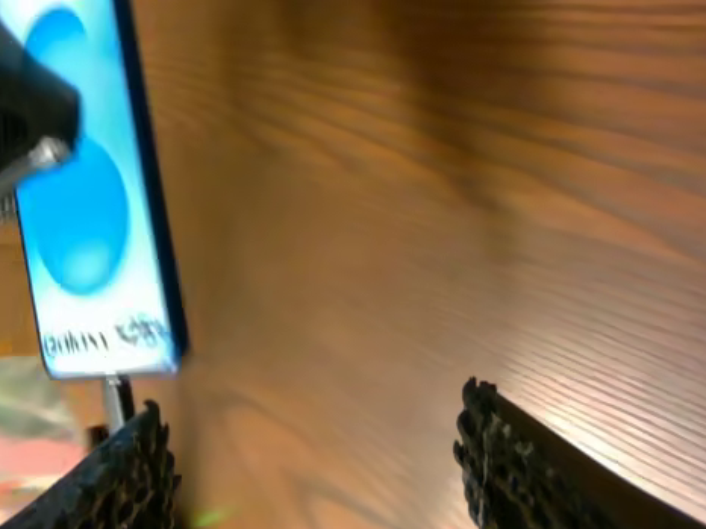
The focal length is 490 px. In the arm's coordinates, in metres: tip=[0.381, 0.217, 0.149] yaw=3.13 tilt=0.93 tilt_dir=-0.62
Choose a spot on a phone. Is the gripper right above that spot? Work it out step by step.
Phone: pixel (106, 294)
Where the gripper would land: (584, 362)
Gap right in the picture ~ -0.093 m
Gap up in the picture ~ 0.028 m
Picture right, in the arm's axes = (cos(yaw), sin(yaw)) = (cos(3.13), sin(3.13)) = (-1.000, 0.012)
Picture up, in the arm's axes = (-sin(yaw), cos(yaw)) = (-0.012, -1.000)
Move = gap right * picture right + gap up * picture up = -0.093 * (-1.000, 0.012) + 0.028 * (-0.012, -1.000) = (0.093, -0.029) m
New position = tip + move = (0.381, 0.217) + (0.093, -0.029) = (0.474, 0.188) m
Distance to move = sqrt(0.093**2 + (-0.029)**2) = 0.097 m
Lined up (within 0.02 m)? 0.097 >= 0.02, so no
